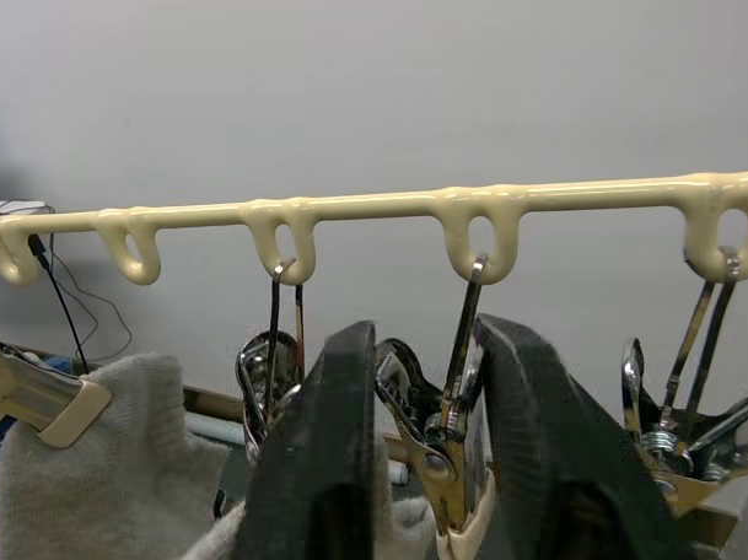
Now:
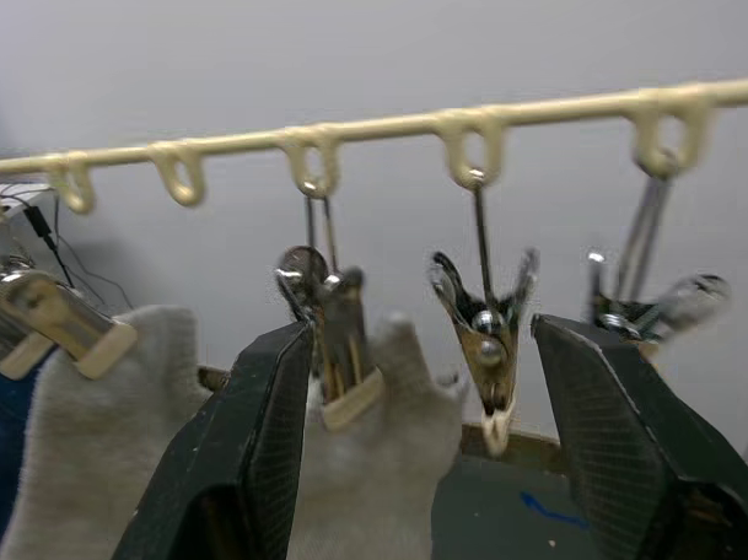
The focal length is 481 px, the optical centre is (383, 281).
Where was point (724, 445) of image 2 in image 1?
on the gripper
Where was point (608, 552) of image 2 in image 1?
on the gripper
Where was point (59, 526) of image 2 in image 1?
out of view
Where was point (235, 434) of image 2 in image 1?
on the gripper
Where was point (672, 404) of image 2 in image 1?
on the gripper
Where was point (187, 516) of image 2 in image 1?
on the gripper
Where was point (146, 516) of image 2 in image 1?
on the gripper
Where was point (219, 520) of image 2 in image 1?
on the gripper
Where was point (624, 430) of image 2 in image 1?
on the gripper
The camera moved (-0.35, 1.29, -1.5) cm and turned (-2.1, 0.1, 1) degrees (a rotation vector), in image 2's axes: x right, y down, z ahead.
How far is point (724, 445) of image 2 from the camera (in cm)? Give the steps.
Match in image 1: it moves with the camera, so can't triangulate
Depth: about 6.3 cm
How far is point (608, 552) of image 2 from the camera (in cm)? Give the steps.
Match in image 1: it moves with the camera, so can't triangulate
Depth: about 7.0 cm
